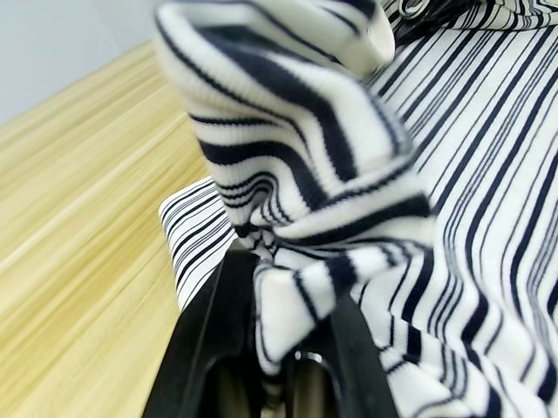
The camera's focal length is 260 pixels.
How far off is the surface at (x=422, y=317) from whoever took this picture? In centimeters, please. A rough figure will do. The depth is 11 centimeters.
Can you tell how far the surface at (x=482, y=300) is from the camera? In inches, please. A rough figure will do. Its depth is about 4 inches.
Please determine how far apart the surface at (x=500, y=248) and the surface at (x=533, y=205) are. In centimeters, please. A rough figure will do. Looks like 4 centimeters.
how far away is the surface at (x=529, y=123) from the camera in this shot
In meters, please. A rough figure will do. Estimated at 0.16 meters.
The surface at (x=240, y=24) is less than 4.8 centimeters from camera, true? no
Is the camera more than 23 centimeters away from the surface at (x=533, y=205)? no
